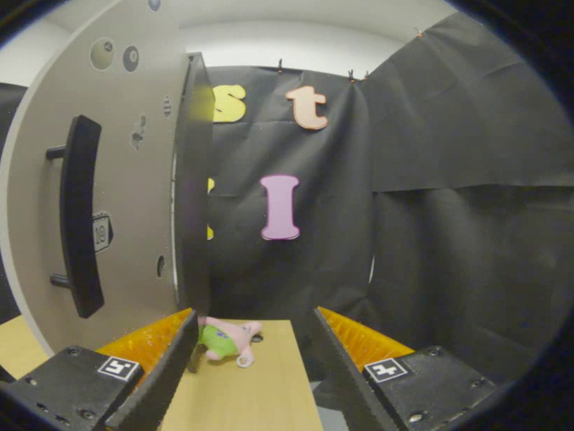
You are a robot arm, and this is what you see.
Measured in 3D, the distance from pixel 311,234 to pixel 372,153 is 494 millimetres.
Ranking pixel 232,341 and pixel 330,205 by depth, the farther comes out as pixel 330,205.
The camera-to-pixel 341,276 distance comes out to 938 millimetres.
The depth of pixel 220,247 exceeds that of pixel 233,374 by 445 millimetres.
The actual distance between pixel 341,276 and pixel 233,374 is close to 633 millimetres.
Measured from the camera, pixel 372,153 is 924 millimetres away.
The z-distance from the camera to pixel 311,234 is 937 millimetres.
